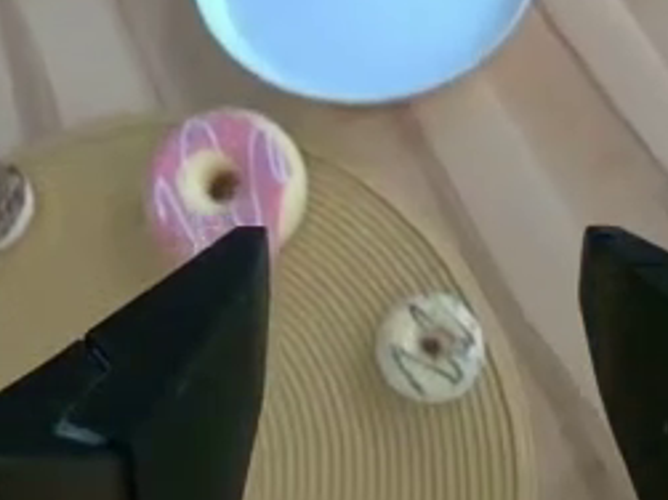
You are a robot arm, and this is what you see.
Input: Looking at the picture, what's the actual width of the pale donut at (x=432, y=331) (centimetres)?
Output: 4.9
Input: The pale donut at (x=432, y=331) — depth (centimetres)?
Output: 40.3
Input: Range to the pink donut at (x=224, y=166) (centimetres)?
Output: 44.0
